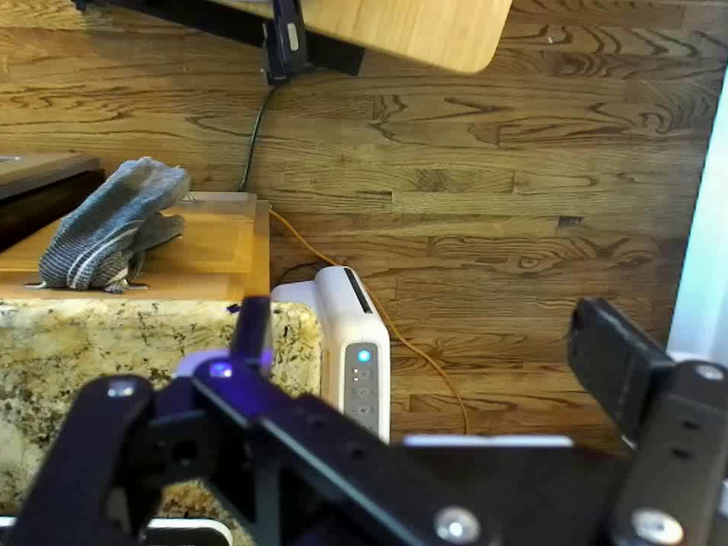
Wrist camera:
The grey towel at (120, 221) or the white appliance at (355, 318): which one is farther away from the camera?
white appliance

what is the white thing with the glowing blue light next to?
it's next to the end of the speckled stone counter.

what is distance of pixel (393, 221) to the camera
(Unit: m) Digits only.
1.51

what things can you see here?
grey cloth, white appliance, speckled stone counter, orange cord, wooden tabletop, wood floor

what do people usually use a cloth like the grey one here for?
it's normally used for drying or wiping things.

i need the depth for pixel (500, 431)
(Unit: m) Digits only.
1.75

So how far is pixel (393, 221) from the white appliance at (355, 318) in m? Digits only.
0.50

